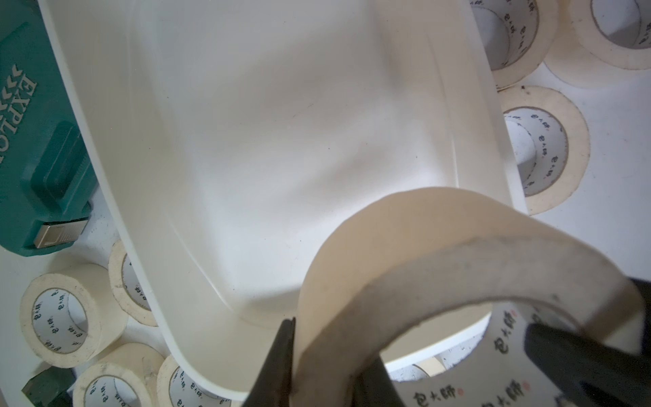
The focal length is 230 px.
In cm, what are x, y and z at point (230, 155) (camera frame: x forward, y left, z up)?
(27.9, 11.5, 5.4)

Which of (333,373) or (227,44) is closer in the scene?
(333,373)

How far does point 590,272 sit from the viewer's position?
6.1cm

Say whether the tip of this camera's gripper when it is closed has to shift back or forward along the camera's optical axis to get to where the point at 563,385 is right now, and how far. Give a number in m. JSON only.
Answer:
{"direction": "back", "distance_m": 0.022}

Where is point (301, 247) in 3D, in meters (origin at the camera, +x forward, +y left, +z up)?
(0.277, 0.028, -0.051)

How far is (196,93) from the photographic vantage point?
0.278 m

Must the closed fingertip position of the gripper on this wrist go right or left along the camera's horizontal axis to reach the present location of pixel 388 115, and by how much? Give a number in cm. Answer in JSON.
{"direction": "right", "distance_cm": 7.2}

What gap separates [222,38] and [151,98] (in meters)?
0.111

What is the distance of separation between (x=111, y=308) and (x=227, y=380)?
0.665 ft

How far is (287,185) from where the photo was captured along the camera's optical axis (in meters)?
0.273

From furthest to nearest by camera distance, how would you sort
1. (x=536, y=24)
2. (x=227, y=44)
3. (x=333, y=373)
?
(x=227, y=44), (x=536, y=24), (x=333, y=373)

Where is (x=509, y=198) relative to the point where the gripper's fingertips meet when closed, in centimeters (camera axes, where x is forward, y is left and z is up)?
(8.9, -15.0, 5.4)

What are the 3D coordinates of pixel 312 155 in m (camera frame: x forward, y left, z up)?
(0.267, 0.014, 0.051)

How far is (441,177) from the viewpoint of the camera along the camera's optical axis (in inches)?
9.84

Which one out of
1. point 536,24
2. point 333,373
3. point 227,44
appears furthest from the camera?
point 227,44

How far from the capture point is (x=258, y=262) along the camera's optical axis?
0.284m

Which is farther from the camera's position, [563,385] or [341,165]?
[341,165]

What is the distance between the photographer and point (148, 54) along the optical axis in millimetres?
280

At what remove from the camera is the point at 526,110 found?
0.232 meters

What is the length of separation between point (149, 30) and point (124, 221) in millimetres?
229

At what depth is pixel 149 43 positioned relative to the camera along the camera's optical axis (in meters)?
0.279

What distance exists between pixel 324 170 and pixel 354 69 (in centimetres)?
11.0

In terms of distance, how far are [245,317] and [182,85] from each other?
0.278 meters

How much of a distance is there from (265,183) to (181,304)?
5.63 inches

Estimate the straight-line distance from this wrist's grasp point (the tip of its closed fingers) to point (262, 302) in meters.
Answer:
0.219

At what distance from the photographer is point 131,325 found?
0.314 meters
